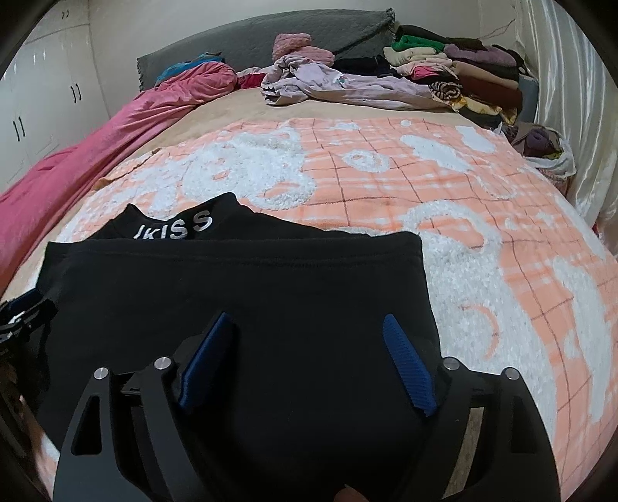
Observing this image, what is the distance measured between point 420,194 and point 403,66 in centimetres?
146.4

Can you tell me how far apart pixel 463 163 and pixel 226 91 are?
1.412 meters

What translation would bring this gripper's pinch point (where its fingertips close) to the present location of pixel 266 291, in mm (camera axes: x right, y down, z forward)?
(-25, -15, 3)

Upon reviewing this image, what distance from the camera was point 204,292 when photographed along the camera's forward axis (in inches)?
5.31

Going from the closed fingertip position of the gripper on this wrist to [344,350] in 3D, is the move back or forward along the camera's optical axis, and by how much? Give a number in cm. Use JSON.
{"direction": "back", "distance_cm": 2.3}

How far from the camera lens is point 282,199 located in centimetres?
23.0

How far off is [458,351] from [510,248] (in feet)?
0.405

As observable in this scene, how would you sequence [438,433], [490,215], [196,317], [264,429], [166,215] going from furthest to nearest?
[166,215] → [490,215] → [196,317] → [264,429] → [438,433]

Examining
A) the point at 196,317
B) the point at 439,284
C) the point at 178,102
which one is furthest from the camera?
the point at 178,102

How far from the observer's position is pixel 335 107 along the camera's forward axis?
1.763ft

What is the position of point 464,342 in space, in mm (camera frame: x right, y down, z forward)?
(96, 54, 113)

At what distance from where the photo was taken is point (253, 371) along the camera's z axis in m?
0.101

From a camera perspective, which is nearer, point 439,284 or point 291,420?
point 291,420

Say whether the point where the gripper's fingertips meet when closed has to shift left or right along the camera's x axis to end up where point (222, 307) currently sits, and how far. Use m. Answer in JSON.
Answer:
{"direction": "left", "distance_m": 0.050}

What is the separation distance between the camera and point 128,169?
406mm

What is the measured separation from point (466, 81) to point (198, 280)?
5.430 ft

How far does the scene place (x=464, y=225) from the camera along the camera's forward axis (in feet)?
0.596

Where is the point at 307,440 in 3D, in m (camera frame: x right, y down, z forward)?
(0.000, 0.074, 0.072)

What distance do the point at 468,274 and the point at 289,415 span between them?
0.496 feet

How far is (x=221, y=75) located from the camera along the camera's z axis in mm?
1062

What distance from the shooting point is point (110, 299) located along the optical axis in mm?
133

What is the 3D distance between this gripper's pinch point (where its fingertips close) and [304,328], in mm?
14

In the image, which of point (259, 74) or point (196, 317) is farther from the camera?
point (259, 74)

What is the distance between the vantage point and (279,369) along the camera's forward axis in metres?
0.101

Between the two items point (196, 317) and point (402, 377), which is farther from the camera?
point (196, 317)

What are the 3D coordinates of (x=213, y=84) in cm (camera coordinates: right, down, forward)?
(-54.0, -97.1, 102.1)

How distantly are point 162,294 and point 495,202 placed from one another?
33.2 centimetres
